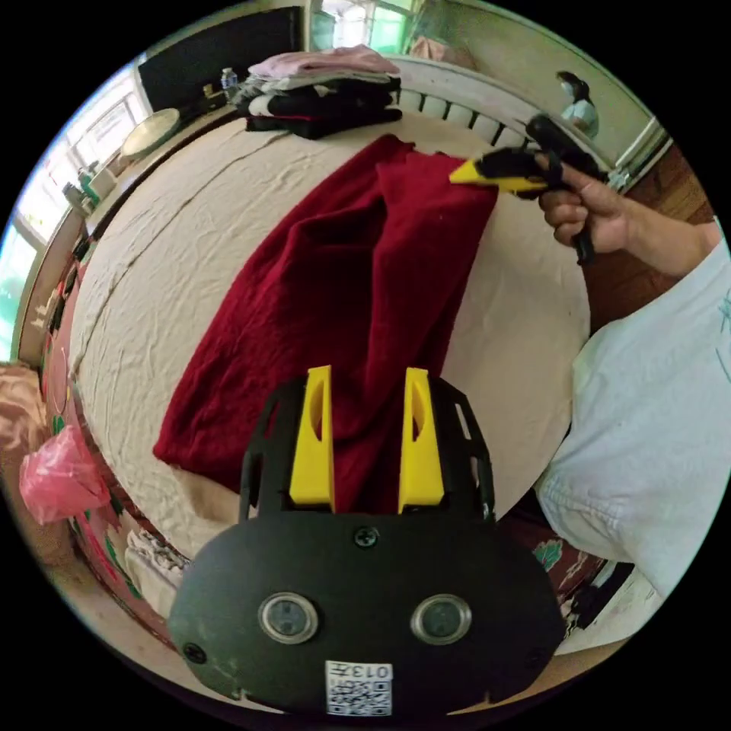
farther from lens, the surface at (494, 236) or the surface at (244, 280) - the surface at (494, 236)
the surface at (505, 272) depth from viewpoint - 0.292 m
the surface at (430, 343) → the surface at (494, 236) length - 0.276 m
